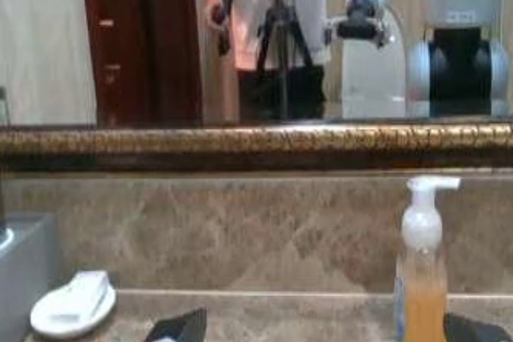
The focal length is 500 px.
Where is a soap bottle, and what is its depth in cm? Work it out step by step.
Pixel: (422, 276)
Endpoints: (397, 276), (447, 279)
Size in the image = sqrt((447 - 397)^2 + (279 - 276)^2) = 50 px
Actual size ≈ 5.1 cm
Depth = focal length * actual size / size in the image = 500 * 5.1 / 50 = 51.0 cm
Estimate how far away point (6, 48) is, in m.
0.948
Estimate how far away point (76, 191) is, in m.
0.657
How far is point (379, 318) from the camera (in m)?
0.601
